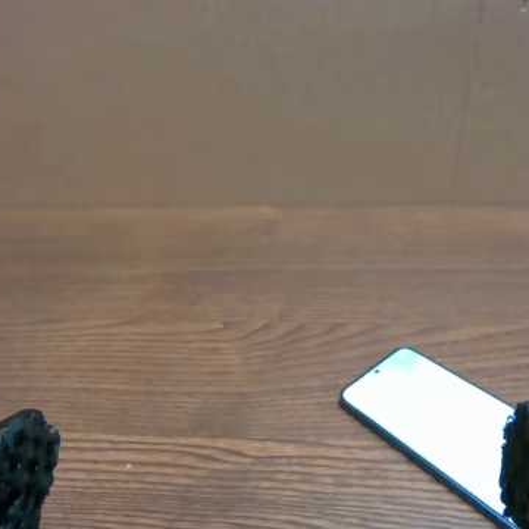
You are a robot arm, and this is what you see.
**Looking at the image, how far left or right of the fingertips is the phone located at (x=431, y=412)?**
right 9.5 cm

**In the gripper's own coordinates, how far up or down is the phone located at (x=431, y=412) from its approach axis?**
down 14.7 cm

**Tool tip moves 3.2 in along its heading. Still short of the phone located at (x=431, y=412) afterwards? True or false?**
true

